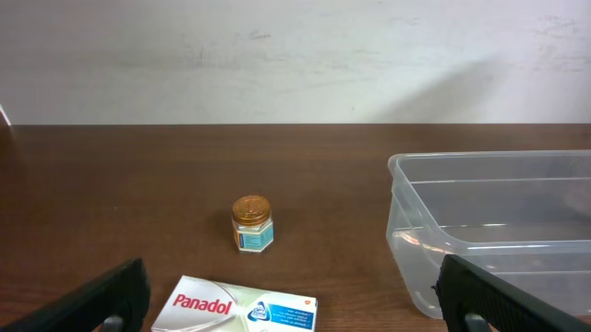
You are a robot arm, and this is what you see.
Verify: width of the jar > 93 mm? (yes/no) No.
Sanity check: how long is the jar really, in millimetres? 60 mm.
How far away from the viewer does the jar sit, in millimetres? 309 mm.
Length of the straight line joining the box at 210,305 and the container at 491,207, in millimetres? 327 mm.
